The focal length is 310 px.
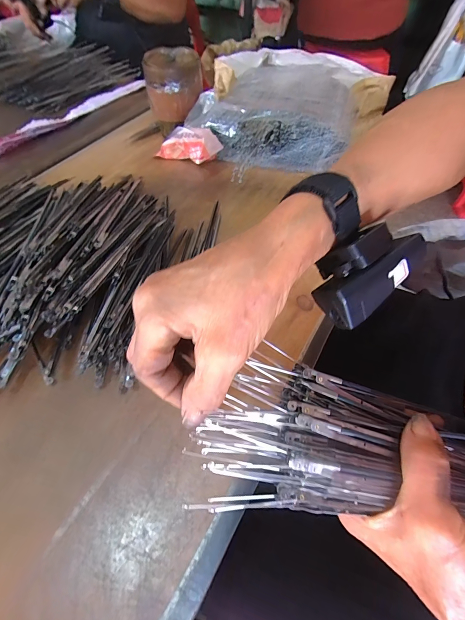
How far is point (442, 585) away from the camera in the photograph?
15.9 centimetres

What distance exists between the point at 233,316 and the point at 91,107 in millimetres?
624

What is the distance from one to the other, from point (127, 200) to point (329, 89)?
0.381 m

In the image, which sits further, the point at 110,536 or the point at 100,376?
the point at 100,376

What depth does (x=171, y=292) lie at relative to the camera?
6.18 inches

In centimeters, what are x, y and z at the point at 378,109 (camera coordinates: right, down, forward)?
(26.0, -35.7, 54.2)

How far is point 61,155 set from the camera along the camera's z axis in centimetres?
50.9

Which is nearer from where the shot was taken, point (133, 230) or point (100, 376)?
point (100, 376)

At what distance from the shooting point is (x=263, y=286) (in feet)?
0.501

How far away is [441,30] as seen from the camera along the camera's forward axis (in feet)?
5.028

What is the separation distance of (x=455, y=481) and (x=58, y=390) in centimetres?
30.8

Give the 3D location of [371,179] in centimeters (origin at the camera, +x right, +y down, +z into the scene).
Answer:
(8.5, -7.9, 18.6)

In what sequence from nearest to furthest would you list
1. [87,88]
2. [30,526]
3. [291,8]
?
[30,526], [87,88], [291,8]

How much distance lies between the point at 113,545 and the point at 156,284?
0.608 feet

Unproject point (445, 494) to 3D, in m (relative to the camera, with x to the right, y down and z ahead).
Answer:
(0.115, 0.099, 0.164)

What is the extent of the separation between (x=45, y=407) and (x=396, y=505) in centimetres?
27.3

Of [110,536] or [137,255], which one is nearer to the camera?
[110,536]

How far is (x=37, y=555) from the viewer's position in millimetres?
206

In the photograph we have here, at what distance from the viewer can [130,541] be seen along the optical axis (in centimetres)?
20.9

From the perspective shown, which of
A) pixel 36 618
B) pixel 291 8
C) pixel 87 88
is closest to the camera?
pixel 36 618

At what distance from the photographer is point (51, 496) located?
0.226m

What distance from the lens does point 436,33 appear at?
1.583m
